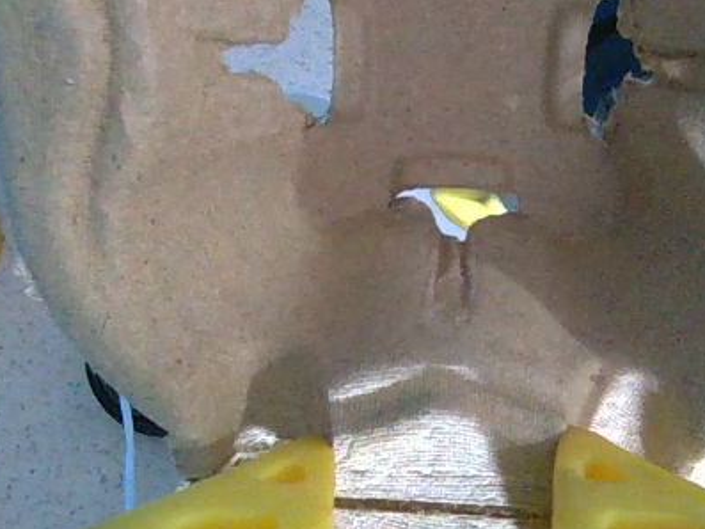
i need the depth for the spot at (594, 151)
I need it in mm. 108 mm
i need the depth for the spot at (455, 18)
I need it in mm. 110 mm
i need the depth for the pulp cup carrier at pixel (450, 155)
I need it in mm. 117 mm
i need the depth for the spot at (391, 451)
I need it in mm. 91 mm
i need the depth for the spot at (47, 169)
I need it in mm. 82 mm
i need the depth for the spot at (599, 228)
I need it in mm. 106 mm
